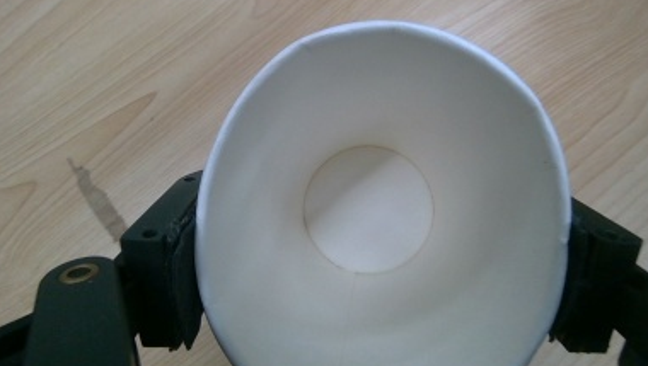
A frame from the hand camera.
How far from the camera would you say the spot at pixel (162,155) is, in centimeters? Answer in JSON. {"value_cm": 17.8}
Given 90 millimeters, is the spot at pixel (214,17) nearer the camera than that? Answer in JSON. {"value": false}
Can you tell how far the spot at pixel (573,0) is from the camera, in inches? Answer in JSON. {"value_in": 7.7}
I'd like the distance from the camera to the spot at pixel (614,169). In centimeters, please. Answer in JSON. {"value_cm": 17.8}
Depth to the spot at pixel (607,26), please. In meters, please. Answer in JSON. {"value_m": 0.192}
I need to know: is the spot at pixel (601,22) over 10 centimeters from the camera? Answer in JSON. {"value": true}
